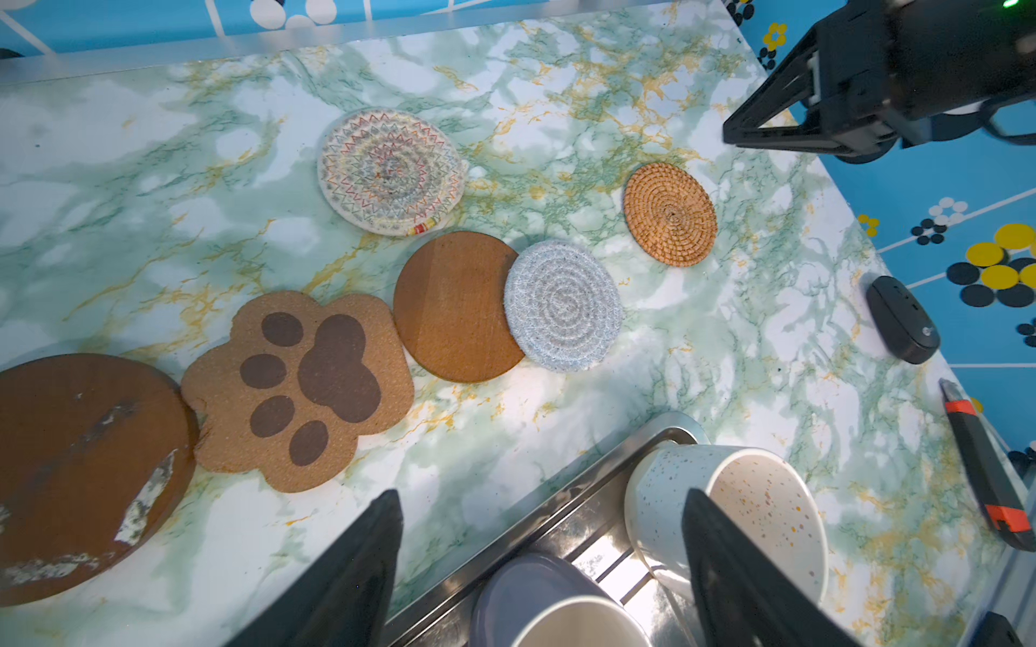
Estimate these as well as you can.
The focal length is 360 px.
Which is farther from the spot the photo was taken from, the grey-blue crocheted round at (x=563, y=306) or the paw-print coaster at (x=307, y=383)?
grey-blue crocheted round
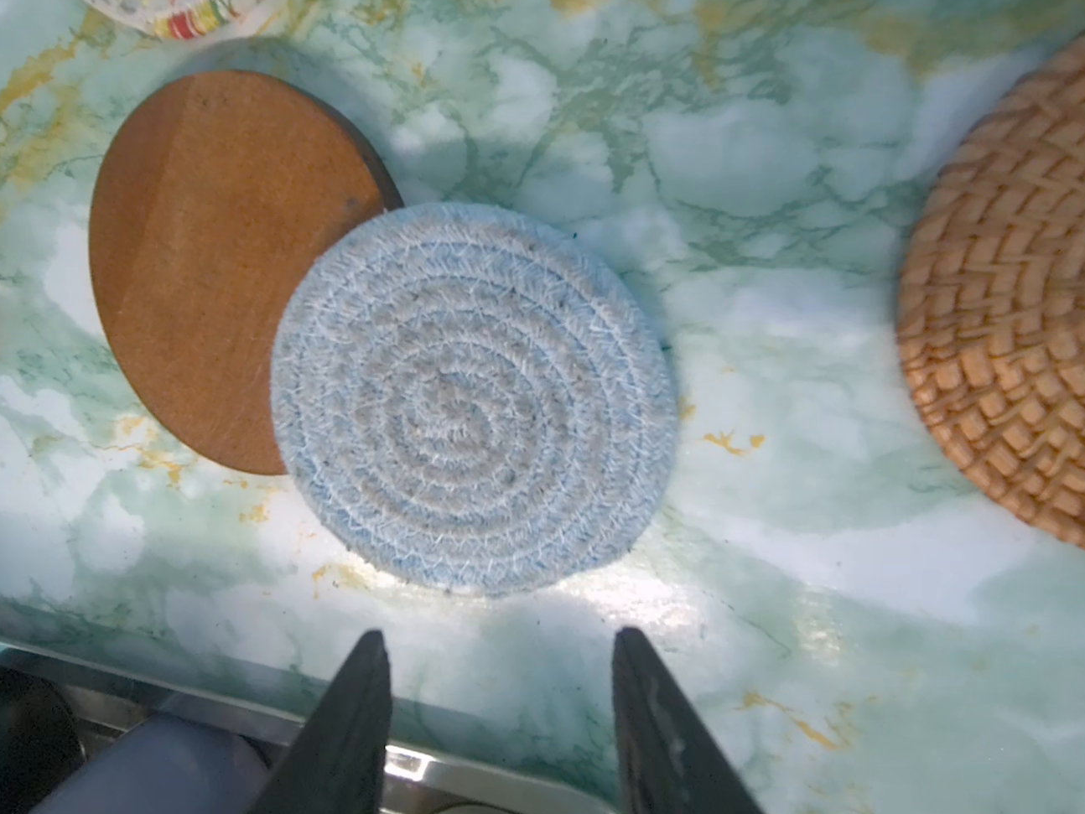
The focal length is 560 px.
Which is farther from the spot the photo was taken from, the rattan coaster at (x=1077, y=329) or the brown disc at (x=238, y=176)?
brown disc
